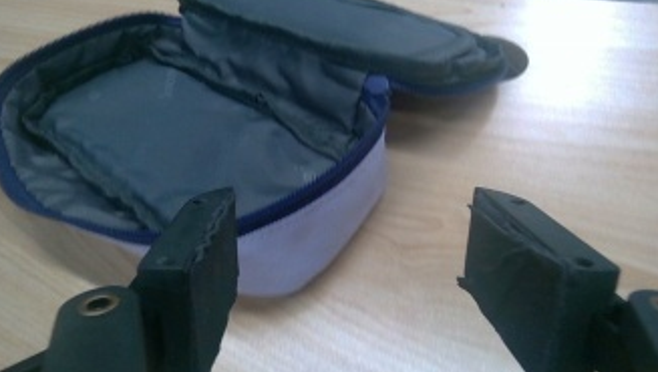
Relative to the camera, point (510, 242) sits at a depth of 0.08 m.
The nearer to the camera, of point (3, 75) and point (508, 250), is point (508, 250).
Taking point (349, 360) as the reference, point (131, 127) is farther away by 0.07 m.
